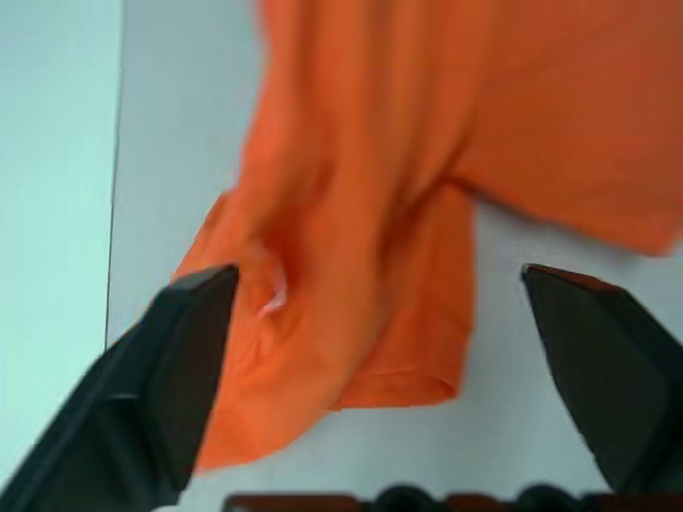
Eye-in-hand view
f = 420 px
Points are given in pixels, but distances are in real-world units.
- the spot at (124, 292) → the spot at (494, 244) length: 25 cm
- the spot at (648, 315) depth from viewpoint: 7 cm
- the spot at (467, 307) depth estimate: 20 cm
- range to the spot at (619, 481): 7 cm
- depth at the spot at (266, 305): 19 cm
